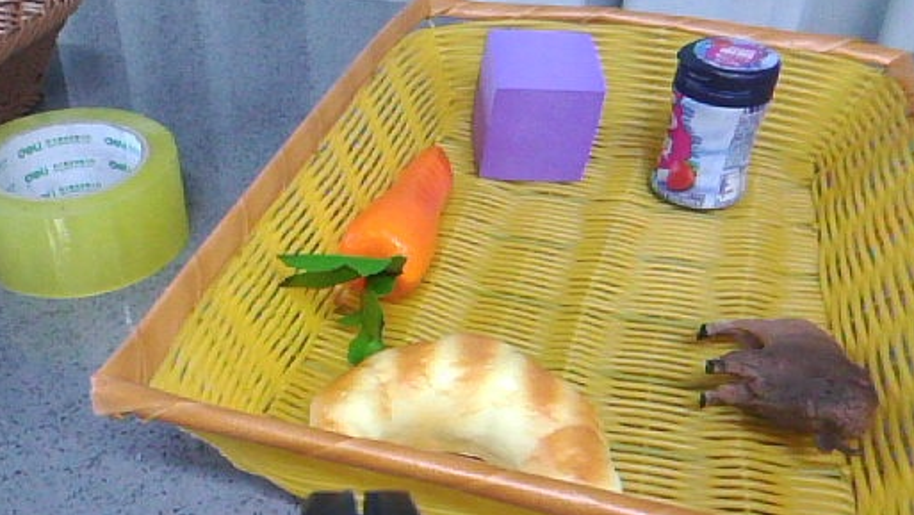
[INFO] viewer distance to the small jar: 425 mm
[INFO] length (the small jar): 84 mm
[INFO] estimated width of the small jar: 41 mm
